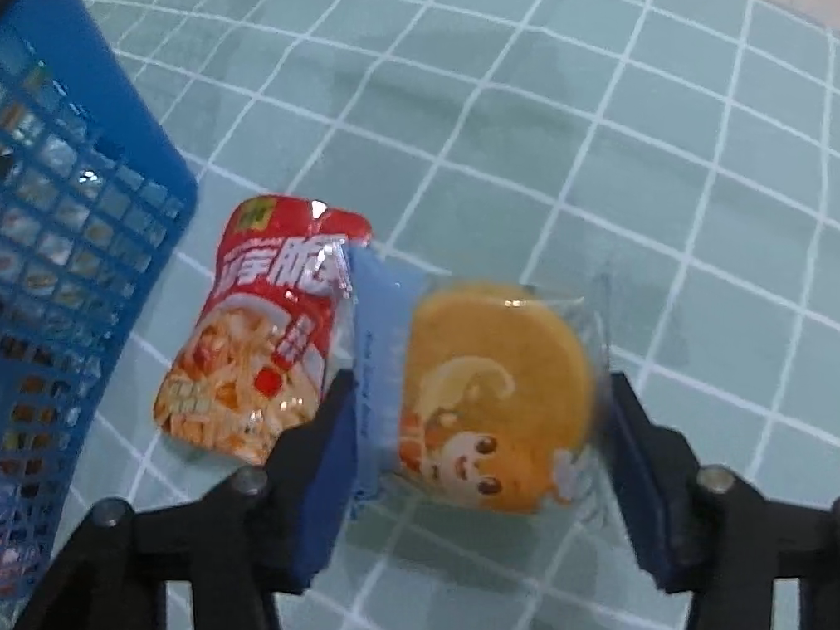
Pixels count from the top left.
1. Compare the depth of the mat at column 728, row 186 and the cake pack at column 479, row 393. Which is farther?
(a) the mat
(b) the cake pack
(a)
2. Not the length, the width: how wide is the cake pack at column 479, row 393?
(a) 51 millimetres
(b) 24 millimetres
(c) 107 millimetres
(a)
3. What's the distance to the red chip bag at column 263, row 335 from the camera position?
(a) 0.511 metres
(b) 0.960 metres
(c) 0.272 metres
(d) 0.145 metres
(d)
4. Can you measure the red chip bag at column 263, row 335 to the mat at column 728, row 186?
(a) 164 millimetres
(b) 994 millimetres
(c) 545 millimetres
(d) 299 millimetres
(a)
